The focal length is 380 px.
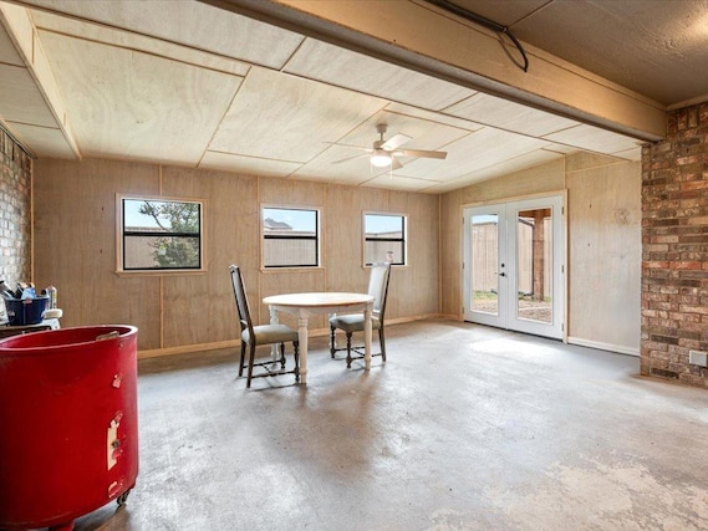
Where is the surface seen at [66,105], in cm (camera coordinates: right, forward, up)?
(-224, 300, 125)

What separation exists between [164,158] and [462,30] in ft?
11.8

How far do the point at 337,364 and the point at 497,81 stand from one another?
3.08m

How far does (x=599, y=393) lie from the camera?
10.7ft

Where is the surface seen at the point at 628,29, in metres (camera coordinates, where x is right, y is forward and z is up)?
(1.66, 2.28, 1.43)

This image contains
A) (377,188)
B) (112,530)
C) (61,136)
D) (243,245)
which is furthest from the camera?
(377,188)

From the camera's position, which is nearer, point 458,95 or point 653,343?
point 458,95

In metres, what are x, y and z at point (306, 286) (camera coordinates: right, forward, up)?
(-0.71, 5.74, -0.32)

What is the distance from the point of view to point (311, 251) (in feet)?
19.1

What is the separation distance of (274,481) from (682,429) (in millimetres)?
2723

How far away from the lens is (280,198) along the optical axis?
5.47 meters

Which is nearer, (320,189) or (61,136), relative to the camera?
(61,136)

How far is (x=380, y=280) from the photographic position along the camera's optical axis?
4.59 meters

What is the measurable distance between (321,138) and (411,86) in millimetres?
1615

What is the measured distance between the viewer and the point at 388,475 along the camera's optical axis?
6.86 feet

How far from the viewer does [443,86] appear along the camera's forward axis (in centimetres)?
250

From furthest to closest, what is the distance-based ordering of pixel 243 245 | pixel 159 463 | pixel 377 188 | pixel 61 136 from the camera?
pixel 377 188 > pixel 243 245 > pixel 61 136 > pixel 159 463

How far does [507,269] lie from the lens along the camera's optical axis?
5867mm

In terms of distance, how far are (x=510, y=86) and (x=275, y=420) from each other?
2812mm

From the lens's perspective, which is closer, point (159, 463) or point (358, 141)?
point (159, 463)

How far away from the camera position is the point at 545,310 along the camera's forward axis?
213 inches

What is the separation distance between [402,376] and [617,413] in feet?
5.83

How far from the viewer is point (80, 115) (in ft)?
10.4
